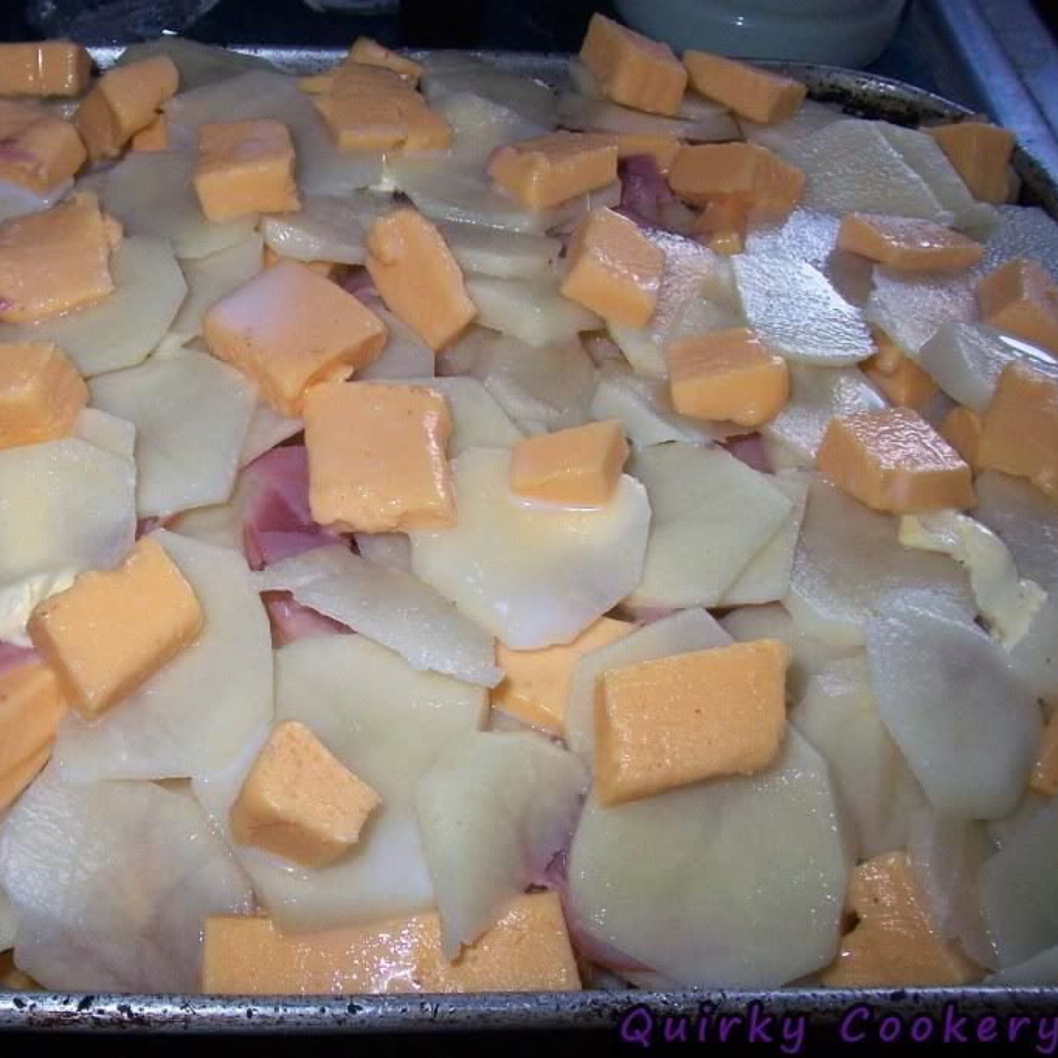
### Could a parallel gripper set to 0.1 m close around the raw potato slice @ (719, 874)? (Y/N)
Y.

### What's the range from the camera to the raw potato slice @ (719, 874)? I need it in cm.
Approx. 35.4 cm.

